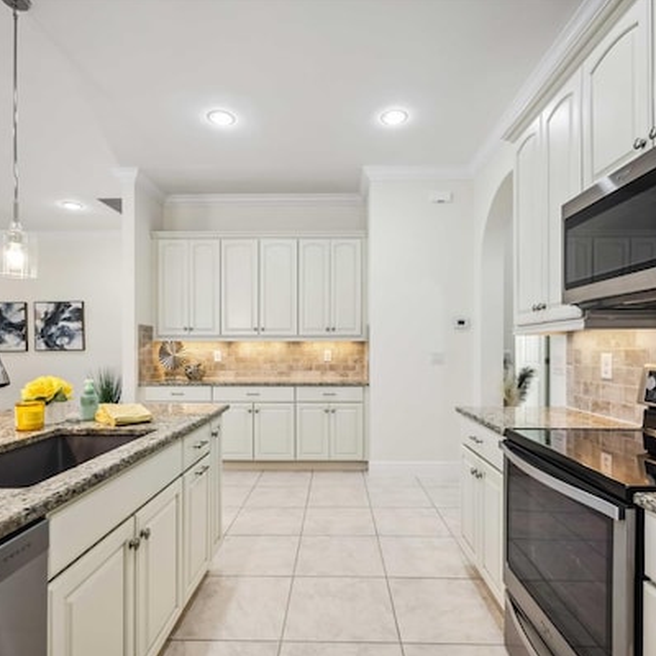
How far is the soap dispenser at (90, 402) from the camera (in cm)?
188.9
